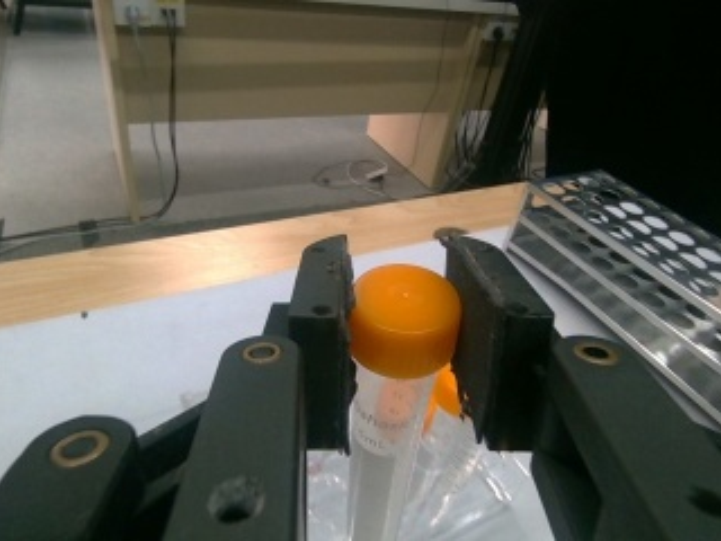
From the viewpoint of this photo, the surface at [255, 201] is 1.78 m away.
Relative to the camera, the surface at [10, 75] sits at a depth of 2.39 m.
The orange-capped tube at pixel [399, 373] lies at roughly 0.09 m from the camera.
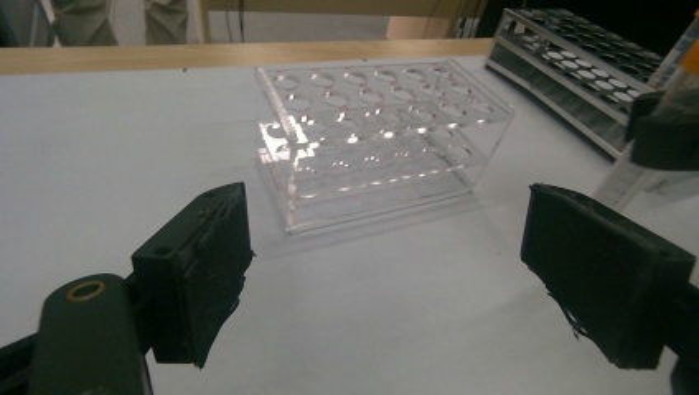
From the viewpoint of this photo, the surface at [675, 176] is 0.33 m away.
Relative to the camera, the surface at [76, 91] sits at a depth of 0.30 m.
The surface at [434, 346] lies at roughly 0.19 m from the camera.
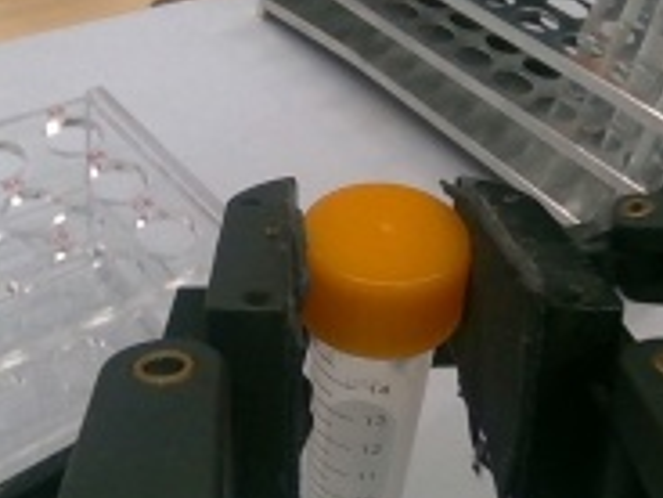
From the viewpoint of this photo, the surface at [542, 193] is 0.35 m away.
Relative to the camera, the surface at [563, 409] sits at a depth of 0.08 m.
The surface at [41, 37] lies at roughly 0.38 m from the camera.
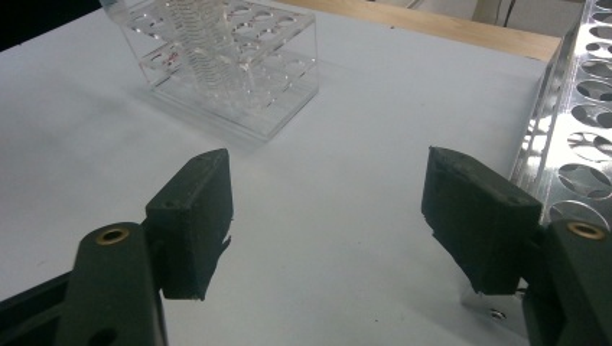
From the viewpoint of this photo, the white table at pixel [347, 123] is 0.27 m away.
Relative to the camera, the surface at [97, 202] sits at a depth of 0.23 m.
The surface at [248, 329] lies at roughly 0.17 m from the camera.
